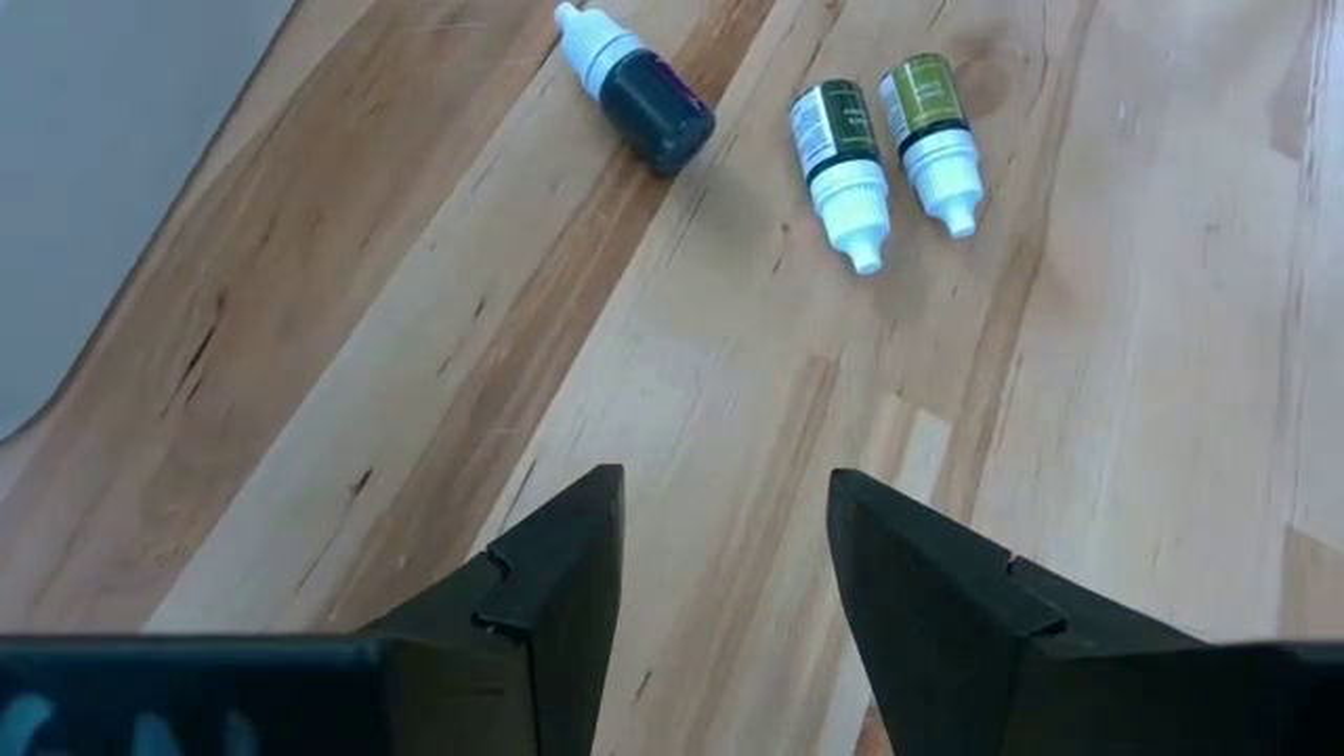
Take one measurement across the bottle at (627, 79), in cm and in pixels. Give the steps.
Physical span ≈ 1.8 cm
Endpoints: (601, 104), (655, 54)
Span in the image = √((655 - 601)² + (104 - 54)²) = 74 px
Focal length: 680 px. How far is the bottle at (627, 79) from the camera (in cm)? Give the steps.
Depth = focal length · physical span / span in the image = 680 · 1.8 / 74 = 16.5 cm
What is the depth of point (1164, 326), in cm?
19.3
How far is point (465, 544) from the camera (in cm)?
13.7
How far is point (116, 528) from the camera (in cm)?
12.5
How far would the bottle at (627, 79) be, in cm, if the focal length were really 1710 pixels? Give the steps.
Depth = focal length · physical span / span in the image = 1710 · 1.8 / 74 = 41.6 cm
